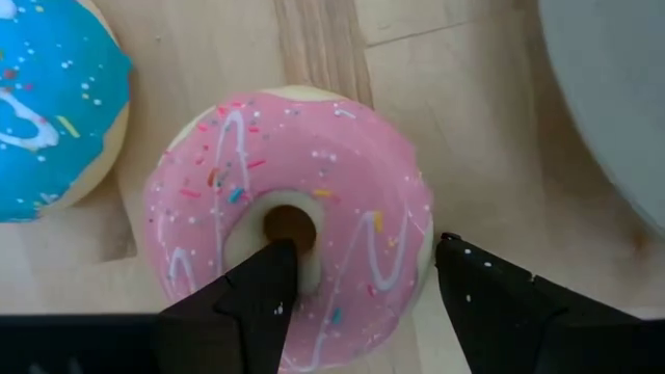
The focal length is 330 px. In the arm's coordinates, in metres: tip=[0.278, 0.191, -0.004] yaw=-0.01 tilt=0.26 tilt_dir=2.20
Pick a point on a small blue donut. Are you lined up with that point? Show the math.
Small blue donut: at (65, 67)
Where the gripper would land: (366, 245)
Error right in the image ≈ -0.080 m
Error up in the image ≈ 0.053 m
Image right, in the arm's axes = (cos(yaw), sin(yaw)) = (cos(-0.01), sin(-0.01)) = (1.000, -0.010)
Image up, in the arm's axes = (-sin(yaw), cos(yaw)) = (0.010, 1.000)
Move = error right * image right + error up * image up = -0.080 * (1.000, -0.010) + 0.053 * (0.010, 1.000) = (-0.079, 0.054) m
New position = tip + move = (0.278, 0.191) + (-0.079, 0.054) = (0.199, 0.245) m
Distance to move = sqrt((-0.079)^2 + 0.054^2) = 0.096 m
Lined up (within 0.02 m)? 0.096 >= 0.02, so no
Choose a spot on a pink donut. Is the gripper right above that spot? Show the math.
Pink donut: at (306, 152)
Where the gripper would land: (366, 245)
Error right in the image ≈ -0.015 m
Error up in the image ≈ 0.032 m
Image right, in the arm's axes = (cos(yaw), sin(yaw)) = (cos(-0.01), sin(-0.01)) = (1.000, -0.010)
Image up, in the arm's axes = (-sin(yaw), cos(yaw)) = (0.010, 1.000)
Move = error right * image right + error up * image up = -0.015 * (1.000, -0.010) + 0.032 * (0.010, 1.000) = (-0.015, 0.032) m
New position = tip + move = (0.278, 0.191) + (-0.015, 0.032) = (0.263, 0.223) m
Distance to move = sqrt((-0.015)^2 + 0.032^2) = 0.035 m
Lined up (within 0.02 m)? 0.035 >= 0.02, so no
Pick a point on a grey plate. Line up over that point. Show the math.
Grey plate: at (604, 32)
Where the gripper would land: (366, 245)
Error right in the image ≈ 0.058 m
Error up in the image ≈ 0.062 m
Image right, in the arm's axes = (cos(yaw), sin(yaw)) = (cos(-0.01), sin(-0.01)) = (1.000, -0.010)
Image up, in the arm's axes = (-sin(yaw), cos(yaw)) = (0.010, 1.000)
Move = error right * image right + error up * image up = 0.058 * (1.000, -0.010) + 0.062 * (0.010, 1.000) = (0.059, 0.061) m
New position = tip + move = (0.278, 0.191) + (0.059, 0.061) = (0.337, 0.252) m
Distance to move = sqrt(0.059^2 + 0.061^2) = 0.085 m
Lined up already (within 0.02 m)? 0.085 >= 0.02, so no
